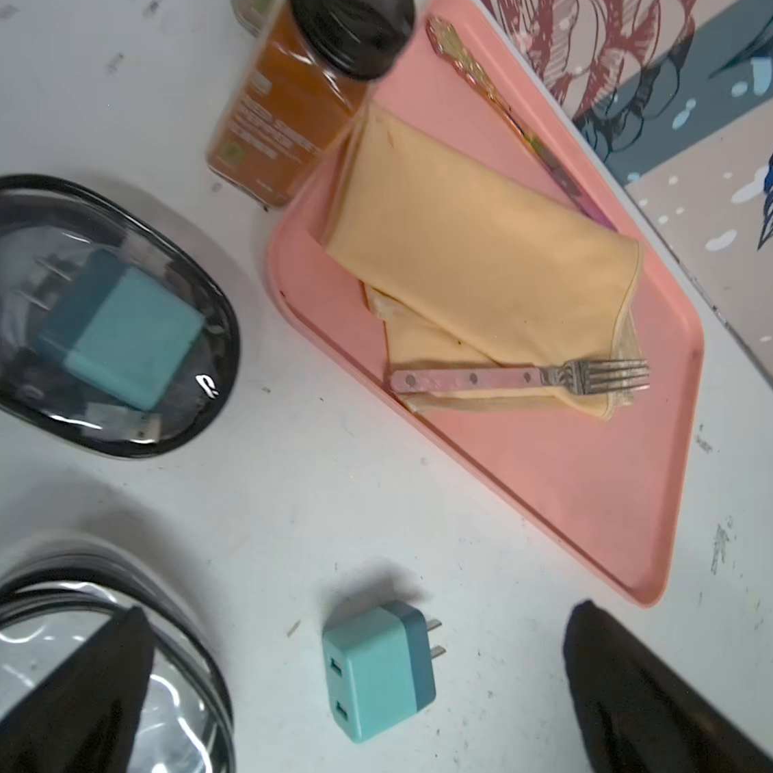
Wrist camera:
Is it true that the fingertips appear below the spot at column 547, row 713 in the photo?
no

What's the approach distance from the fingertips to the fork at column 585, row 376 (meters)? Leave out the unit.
0.237

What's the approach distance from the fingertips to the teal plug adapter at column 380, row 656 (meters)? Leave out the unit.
0.068

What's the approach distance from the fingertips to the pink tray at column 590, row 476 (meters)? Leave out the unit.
0.209

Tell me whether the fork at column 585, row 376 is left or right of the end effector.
right

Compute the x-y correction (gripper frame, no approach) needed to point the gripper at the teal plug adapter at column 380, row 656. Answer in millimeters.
right by 11 / down by 113

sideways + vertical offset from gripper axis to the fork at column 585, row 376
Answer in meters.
right by 0.168 / down by 0.069

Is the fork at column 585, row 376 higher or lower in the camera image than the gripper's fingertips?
higher

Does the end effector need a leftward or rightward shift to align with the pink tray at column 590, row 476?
right

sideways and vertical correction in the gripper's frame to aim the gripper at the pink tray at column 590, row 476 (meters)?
right by 0.173 / down by 0.132

